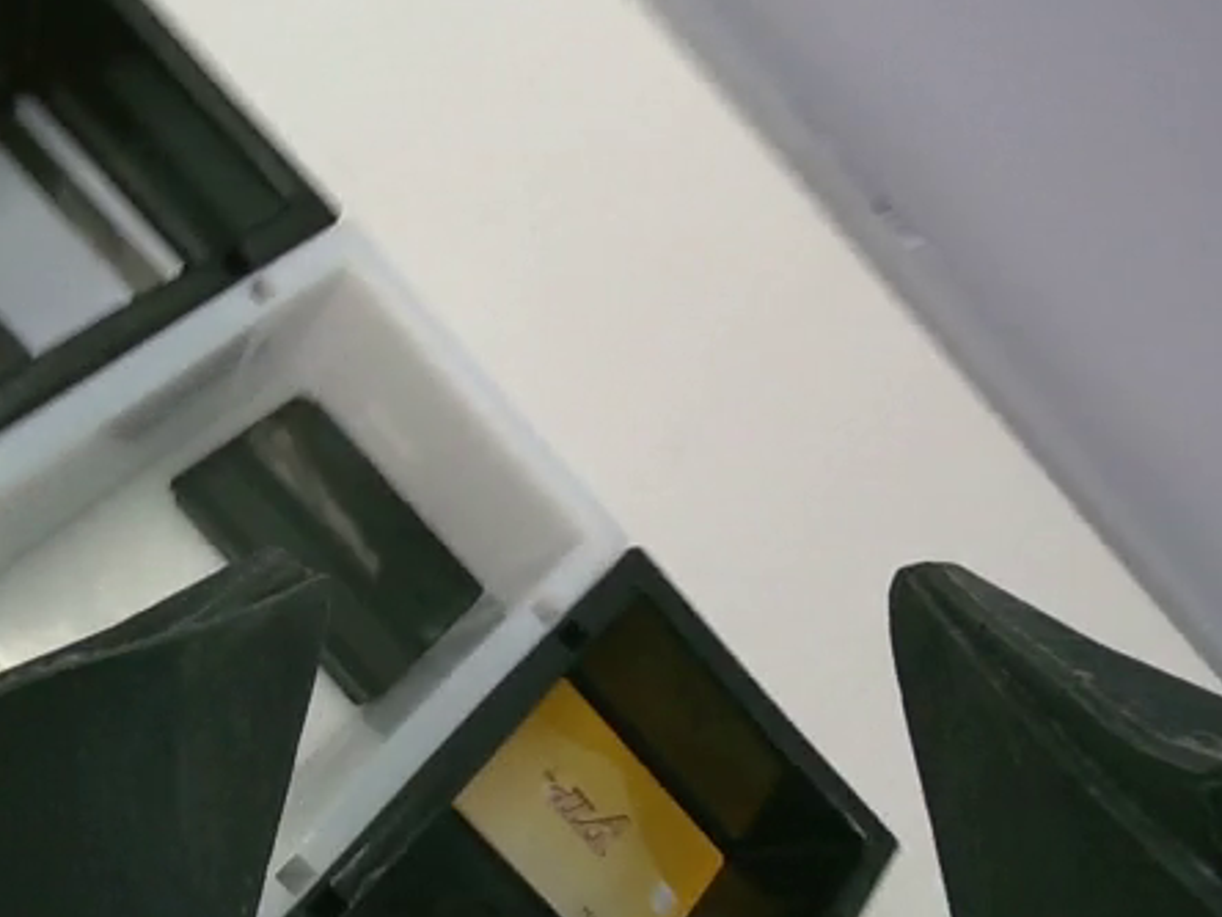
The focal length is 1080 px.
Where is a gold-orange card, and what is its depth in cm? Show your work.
Pixel: (562, 799)
Endpoints: (538, 891), (656, 779)
Size in the image = √((656 − 538)² + (891 − 779)²) = 163 px
True size ≈ 5.3 cm
Distance from the camera = focal length × true size ÷ size in the image = 1080 × 5.3 ÷ 163 = 35.1 cm
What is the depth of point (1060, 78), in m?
0.448
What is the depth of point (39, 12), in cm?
30.7
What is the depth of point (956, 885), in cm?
12.7
